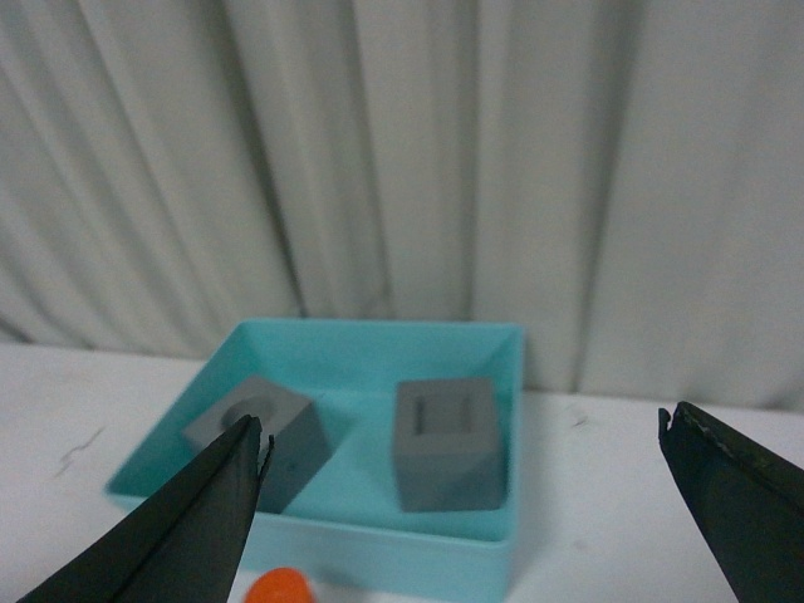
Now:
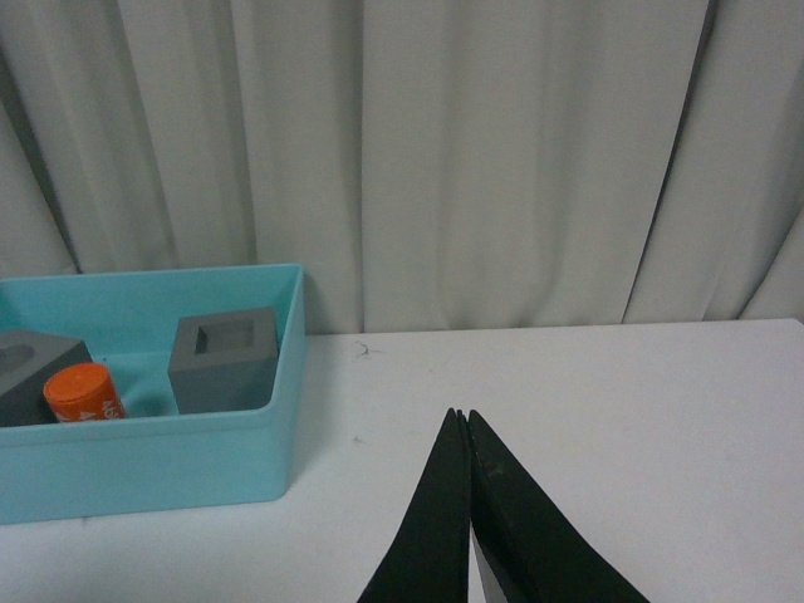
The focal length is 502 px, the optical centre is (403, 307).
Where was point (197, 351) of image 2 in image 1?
[418, 430]
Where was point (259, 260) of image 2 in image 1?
[476, 316]
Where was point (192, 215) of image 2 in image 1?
[413, 272]
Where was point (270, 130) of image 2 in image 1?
[506, 195]
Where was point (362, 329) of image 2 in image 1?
[575, 389]
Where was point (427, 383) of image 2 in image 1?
[659, 476]
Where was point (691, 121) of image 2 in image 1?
out of view
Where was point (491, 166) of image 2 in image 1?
[778, 233]
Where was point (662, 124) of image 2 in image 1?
out of view
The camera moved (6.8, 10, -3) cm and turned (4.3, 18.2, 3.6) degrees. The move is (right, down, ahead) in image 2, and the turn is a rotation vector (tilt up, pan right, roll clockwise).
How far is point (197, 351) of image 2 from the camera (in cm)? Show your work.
Same point in image 1: (418, 430)
Lens distortion: small
With the camera's turn undone = (418, 430) rotated by (-4.3, -18.2, -3.6) degrees = (263, 481)
Parallax in y = 481 − 351 = 130 px
Pixels from centre = 481 − 307 = 174 px
Depth = (focal length × move down − pixels from centre × move ahead) ÷ parallax = (502 × 10 − 174 × (-3)) ÷ 130 = (5020 − (-522)) ÷ 130 = 5542 ÷ 130 = 42.6 cm
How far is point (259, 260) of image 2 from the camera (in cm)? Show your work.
Same point in image 1: (476, 316)
Lens distortion: small
With the camera's turn undone = (476, 316) rotated by (-4.3, -18.2, -3.6) degrees = (317, 355)
Parallax in y = 355 − 260 = 95 px
Pixels from centre = 355 − 307 = 48 px
Depth = (focal length × move down − pixels from centre × move ahead) ÷ parallax = (502 × 10 − 48 × (-3)) ÷ 95 = (5020 − (-144)) ÷ 95 = 5164 ÷ 95 = 54.4 cm
